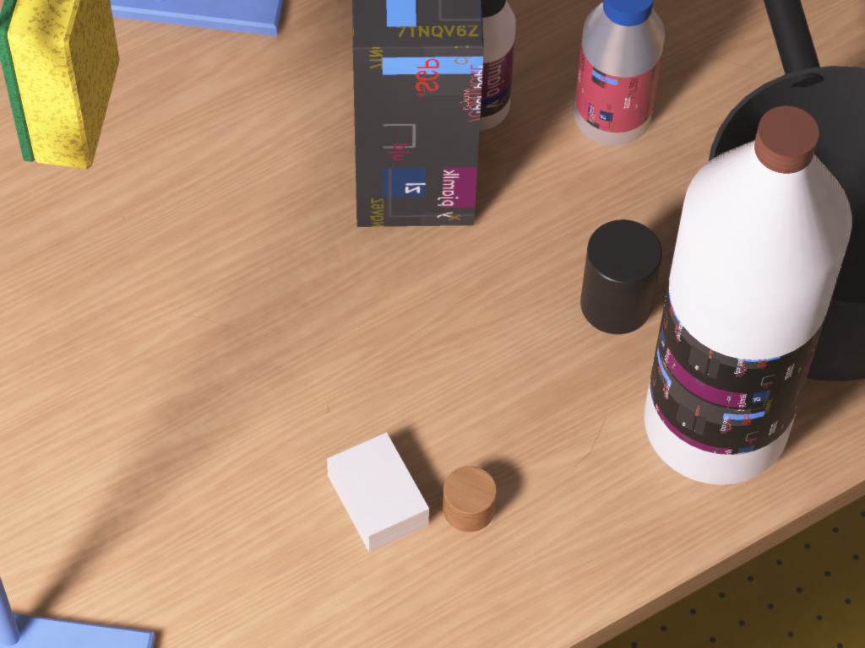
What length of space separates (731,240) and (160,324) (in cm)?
41.3

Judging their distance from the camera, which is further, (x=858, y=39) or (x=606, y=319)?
(x=858, y=39)

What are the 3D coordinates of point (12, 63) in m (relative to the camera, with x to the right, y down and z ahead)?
(-0.207, -0.128, 1.226)

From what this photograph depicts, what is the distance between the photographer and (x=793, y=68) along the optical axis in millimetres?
1517

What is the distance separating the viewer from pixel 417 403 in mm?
1503

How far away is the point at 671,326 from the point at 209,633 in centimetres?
31.9

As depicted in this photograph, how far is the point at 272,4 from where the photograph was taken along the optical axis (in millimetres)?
1634

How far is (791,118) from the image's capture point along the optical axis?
1234mm

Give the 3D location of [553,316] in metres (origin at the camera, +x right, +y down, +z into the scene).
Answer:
(0.075, -0.004, 1.535)

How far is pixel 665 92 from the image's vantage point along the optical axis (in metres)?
1.619

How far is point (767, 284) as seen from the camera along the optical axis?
1.276 metres

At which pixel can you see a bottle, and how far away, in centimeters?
(746, 302), 129.4 centimeters

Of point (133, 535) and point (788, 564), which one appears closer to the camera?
point (133, 535)

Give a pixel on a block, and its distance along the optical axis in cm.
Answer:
(378, 492), 144.9 cm

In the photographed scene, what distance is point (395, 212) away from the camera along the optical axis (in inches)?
61.00

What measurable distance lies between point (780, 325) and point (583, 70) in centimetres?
30.1

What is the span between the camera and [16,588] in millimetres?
1440

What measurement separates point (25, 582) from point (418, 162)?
341mm

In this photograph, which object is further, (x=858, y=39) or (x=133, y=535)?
(x=858, y=39)
